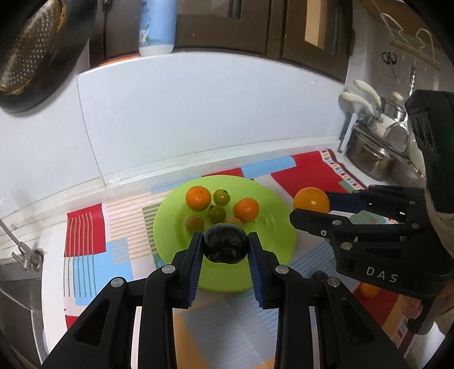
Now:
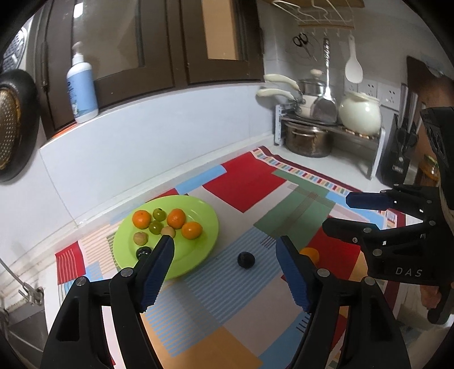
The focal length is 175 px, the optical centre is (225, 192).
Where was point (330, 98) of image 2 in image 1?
[405, 127]
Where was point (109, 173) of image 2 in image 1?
[168, 128]
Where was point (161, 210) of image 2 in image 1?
[226, 193]
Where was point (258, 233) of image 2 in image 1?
[328, 249]
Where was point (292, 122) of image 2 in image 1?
[364, 136]
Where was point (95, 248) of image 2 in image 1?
[124, 218]
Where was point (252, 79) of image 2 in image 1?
[335, 78]
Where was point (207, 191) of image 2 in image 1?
[276, 182]
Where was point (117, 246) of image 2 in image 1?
[159, 226]
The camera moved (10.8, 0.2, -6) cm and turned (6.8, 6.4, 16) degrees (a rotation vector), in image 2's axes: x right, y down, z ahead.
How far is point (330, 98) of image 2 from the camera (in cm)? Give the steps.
Same point in image 1: (405, 127)
Lens distortion: too large to triangulate
Depth: about 42.5 cm
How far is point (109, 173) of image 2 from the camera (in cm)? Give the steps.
Same point in image 1: (168, 128)
Lens distortion: too large to triangulate
Depth: about 32.1 cm
